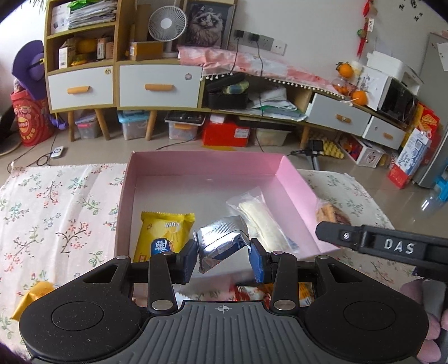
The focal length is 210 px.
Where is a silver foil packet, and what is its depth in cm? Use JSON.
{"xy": [221, 242], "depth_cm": 13.6}
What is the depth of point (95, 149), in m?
0.879
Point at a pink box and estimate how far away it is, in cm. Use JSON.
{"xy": [207, 164], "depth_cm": 32.5}
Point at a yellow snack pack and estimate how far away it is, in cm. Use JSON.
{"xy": [162, 233], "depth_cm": 21.1}
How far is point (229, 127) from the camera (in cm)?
99.4
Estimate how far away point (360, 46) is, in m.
0.917
